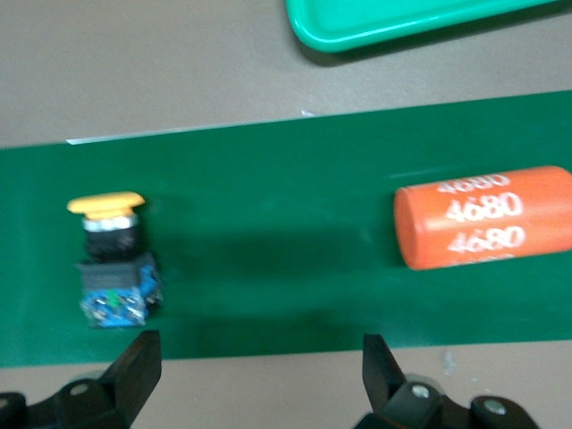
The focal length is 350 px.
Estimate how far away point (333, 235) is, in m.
0.210
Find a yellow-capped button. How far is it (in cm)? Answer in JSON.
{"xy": [104, 206], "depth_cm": 20.3}
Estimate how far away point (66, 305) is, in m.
0.228
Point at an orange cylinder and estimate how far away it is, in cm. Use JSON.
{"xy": [485, 218], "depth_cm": 17.4}
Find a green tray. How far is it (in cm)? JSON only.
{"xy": [331, 26], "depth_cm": 26.1}
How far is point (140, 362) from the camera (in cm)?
12.9
